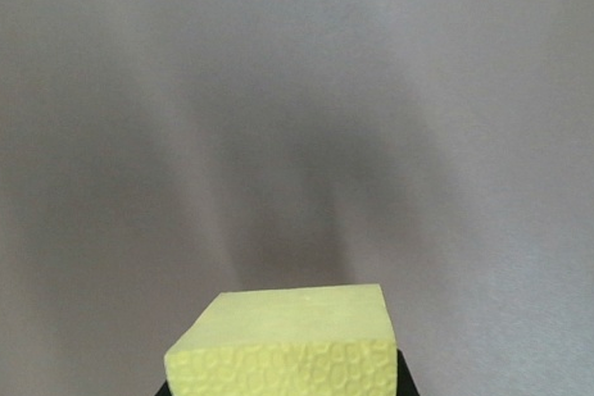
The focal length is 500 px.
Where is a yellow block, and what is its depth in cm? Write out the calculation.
Location: (282, 373)
Opposite edges: (172, 390), (394, 390)
Size in the image = 394 − 172 = 222 px
Actual size ≈ 5.7 cm
Distance from the camera = focal length × actual size ÷ size in the image = 500 × 5.7 ÷ 222 = 12.8 cm
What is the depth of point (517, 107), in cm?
27.8
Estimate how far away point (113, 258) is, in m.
0.32
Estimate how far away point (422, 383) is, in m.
0.28
